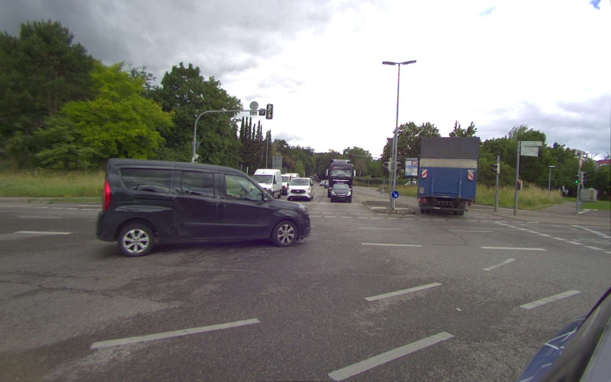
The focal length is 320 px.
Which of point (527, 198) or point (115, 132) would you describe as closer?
point (527, 198)

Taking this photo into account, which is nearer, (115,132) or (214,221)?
(214,221)

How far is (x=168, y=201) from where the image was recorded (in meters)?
6.22

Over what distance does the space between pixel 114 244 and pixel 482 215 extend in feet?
52.2

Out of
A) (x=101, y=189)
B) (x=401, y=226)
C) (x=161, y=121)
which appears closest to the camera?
(x=101, y=189)

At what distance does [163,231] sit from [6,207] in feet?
42.8

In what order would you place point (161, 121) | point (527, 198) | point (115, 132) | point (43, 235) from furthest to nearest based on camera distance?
point (161, 121) > point (115, 132) > point (527, 198) > point (43, 235)

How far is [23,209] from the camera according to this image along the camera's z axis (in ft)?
44.6

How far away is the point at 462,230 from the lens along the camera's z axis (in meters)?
10.5

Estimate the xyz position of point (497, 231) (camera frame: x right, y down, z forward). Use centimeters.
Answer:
(649, 142, 1047)

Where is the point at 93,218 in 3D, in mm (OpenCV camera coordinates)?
(-3752, 544, 5690)

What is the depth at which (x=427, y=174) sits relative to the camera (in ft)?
49.9

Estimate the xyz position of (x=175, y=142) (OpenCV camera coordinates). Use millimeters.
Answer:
(-17974, -6140, 44996)

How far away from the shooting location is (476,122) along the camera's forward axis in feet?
142

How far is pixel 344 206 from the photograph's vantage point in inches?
806

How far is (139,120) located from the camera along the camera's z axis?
125 feet

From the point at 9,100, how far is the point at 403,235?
37.2m

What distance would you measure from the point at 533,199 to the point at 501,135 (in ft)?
134

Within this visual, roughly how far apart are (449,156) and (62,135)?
3286cm

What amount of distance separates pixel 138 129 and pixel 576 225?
36.1 meters

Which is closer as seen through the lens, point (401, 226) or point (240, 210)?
point (240, 210)

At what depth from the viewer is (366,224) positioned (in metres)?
11.7

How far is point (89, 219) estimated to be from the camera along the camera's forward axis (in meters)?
5.74
